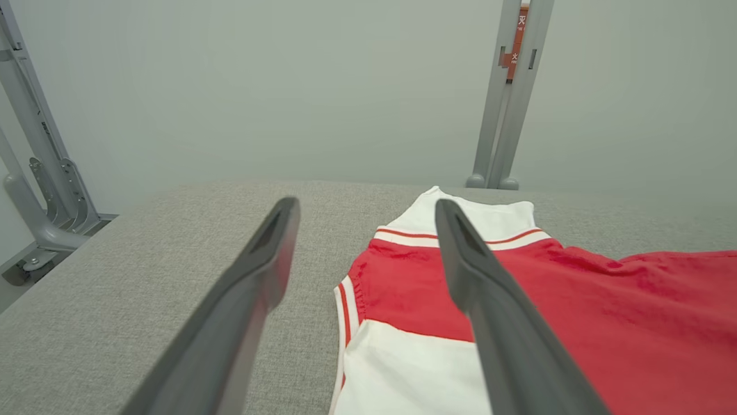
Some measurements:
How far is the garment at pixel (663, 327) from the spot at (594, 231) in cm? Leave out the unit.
13.4

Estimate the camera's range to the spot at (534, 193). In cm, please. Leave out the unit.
43.2

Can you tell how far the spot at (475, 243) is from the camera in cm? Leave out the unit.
8.8

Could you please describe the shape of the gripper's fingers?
Long and narrow with rounded tips

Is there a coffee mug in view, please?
No, there is no coffee mug in view.

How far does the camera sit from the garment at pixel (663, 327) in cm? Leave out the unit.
23.7

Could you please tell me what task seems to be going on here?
Handling or folding a garment

